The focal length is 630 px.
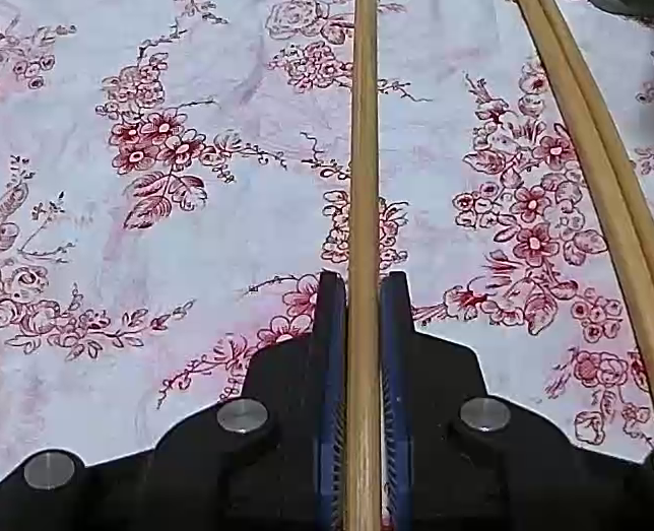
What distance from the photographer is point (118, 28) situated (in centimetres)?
17.2

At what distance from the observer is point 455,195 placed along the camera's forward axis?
0.151 metres

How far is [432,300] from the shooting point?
0.138 m

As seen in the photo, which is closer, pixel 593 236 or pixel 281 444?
pixel 281 444

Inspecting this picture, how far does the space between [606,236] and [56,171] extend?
0.459ft

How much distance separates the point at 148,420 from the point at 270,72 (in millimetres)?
99

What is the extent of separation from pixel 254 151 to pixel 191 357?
2.17 inches

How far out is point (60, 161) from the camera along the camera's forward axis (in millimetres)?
149

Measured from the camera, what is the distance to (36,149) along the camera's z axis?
0.150 metres

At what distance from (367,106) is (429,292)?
0.173 feet

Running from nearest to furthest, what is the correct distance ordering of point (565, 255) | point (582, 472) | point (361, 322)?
point (582, 472)
point (361, 322)
point (565, 255)

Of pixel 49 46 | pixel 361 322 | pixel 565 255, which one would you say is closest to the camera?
pixel 361 322

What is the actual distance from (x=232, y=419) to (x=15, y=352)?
0.071m

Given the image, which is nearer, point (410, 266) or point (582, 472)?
point (582, 472)

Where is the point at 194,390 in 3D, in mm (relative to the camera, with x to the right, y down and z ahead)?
(-27, 26, 126)

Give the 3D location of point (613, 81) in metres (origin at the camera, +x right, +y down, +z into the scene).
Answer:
(0.089, -0.054, 0.174)

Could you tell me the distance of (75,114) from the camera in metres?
0.156

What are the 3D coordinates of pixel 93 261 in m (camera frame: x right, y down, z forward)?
(-0.053, 0.001, 0.137)

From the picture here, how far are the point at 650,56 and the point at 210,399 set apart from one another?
17.1 cm

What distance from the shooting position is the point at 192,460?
0.074 metres

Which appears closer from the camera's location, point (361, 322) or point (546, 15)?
point (361, 322)

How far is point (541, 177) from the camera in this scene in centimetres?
15.5

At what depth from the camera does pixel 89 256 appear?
13.8 cm
